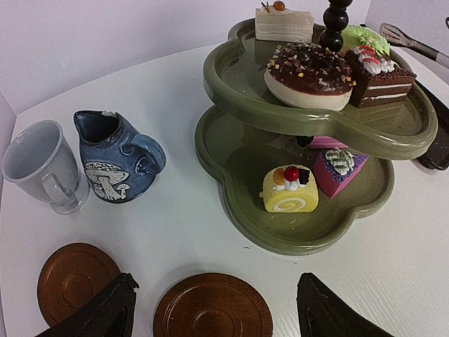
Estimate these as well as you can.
Does the pink square at pixel x=339, y=168 miss out on being the less distant of it and the brown layered slice at pixel x=379, y=70 from the lens?
[A] no
[B] yes
B
Suppose the yellow roll at pixel x=289, y=189 gets carried past the brown layered slice at pixel x=379, y=70 to its far side. Would it go right or left across the image?
[A] left
[B] right
B
From the camera's view, which side of the brown layered slice at pixel x=379, y=70 faces away from the yellow roll at pixel x=289, y=189, right or left, so a sideways reach there won't hit the yellow roll at pixel x=289, y=189?
[A] left
[B] right
B
